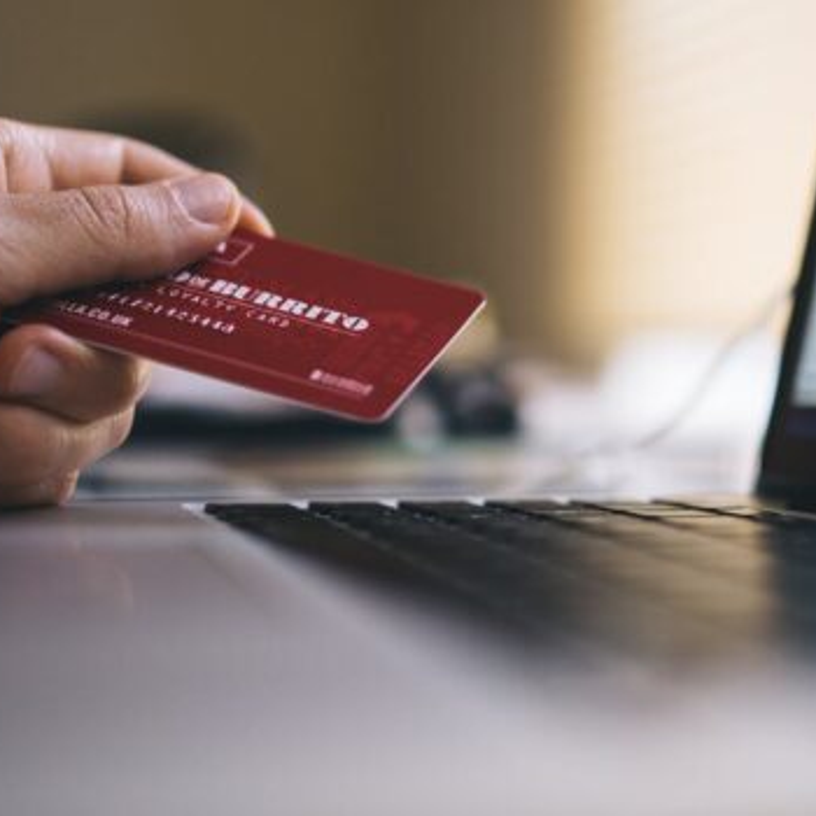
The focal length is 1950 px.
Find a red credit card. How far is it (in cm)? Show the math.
Position in the image: (280, 325)
Opposite edges: (15, 315), (458, 334)
Span in pixels = √((458 − 15)² + (334 − 315)²) = 443 px
Actual span ≈ 7.3 cm
Distance from the camera = focal length × actual span ÷ span in pixels = 1950 × 7.3 ÷ 443 = 32.1 cm
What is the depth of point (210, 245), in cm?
33.7
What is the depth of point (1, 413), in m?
0.320
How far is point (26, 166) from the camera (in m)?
0.369
